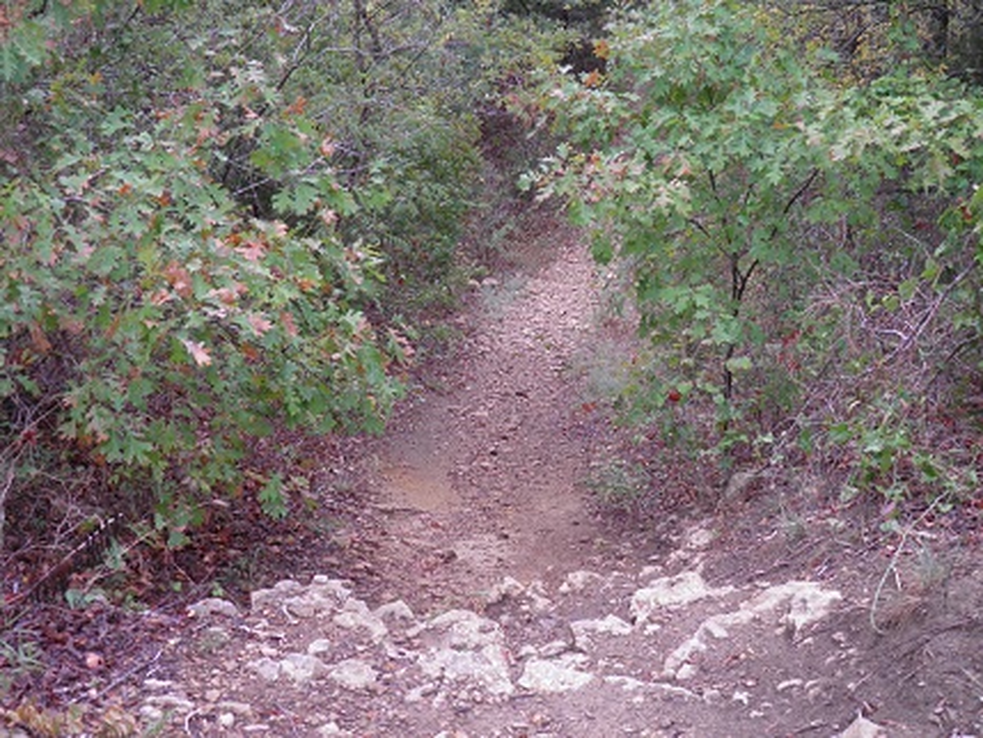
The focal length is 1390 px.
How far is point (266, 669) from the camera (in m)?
3.68
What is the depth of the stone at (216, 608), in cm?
421.3
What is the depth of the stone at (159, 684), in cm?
445.0
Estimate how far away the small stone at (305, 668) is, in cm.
460.0
